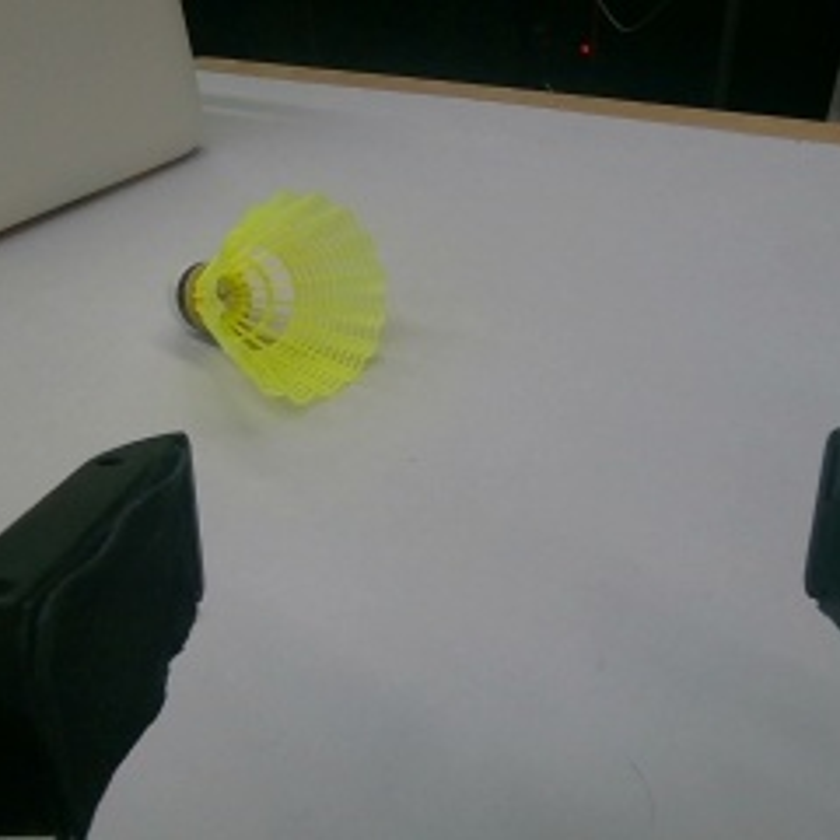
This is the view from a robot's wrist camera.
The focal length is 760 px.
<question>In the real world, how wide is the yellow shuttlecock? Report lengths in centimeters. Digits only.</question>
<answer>5.9</answer>
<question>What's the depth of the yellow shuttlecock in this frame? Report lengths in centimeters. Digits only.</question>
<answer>26.5</answer>
